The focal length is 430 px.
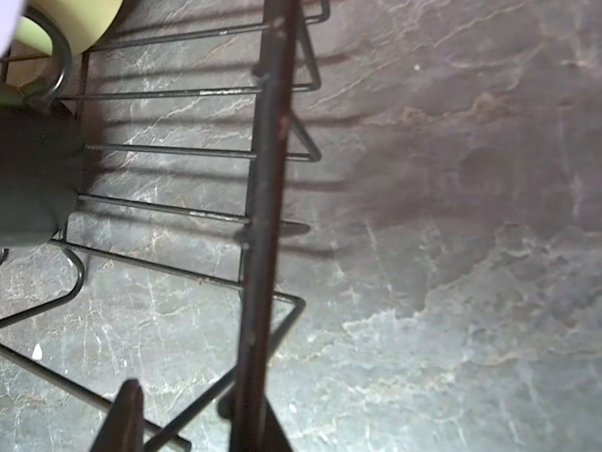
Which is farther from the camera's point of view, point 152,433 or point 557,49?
point 152,433

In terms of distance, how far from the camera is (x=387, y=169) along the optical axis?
0.599 feet

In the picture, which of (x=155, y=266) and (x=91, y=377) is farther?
(x=91, y=377)

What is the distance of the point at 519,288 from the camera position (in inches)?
6.68

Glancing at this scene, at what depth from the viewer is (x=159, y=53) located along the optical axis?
0.723 ft

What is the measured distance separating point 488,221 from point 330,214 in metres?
0.054

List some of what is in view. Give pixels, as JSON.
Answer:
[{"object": "dish rack", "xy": [275, 47]}]

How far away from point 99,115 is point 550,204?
21.4 cm

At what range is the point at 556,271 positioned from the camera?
167 millimetres

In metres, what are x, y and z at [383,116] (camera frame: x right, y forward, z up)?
(0.031, 0.183, 0.041)

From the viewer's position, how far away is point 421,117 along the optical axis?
7.04 inches

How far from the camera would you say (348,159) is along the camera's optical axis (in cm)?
18.7

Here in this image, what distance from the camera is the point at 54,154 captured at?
0.185 metres

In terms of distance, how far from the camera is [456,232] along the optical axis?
0.575 ft

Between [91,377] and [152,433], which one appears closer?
[152,433]

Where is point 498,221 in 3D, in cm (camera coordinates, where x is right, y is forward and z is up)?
(6.3, 17.2, 0.3)

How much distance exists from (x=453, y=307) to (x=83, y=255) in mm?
188

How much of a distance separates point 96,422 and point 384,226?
0.179 meters
